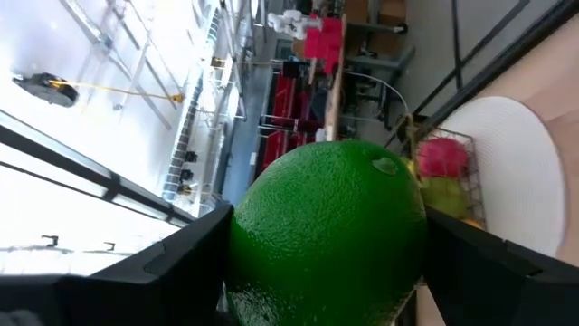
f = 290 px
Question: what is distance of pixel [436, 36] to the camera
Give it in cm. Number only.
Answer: 250.9

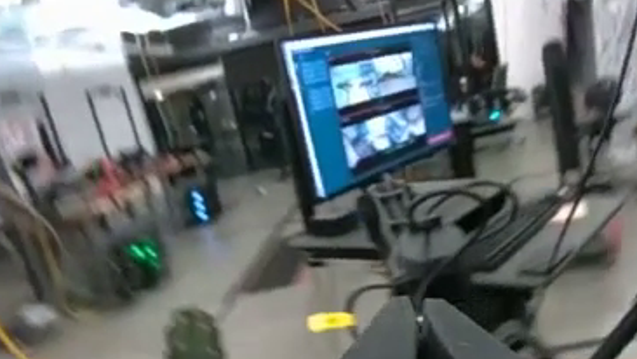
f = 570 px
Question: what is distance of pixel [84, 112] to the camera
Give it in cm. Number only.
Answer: 510.9

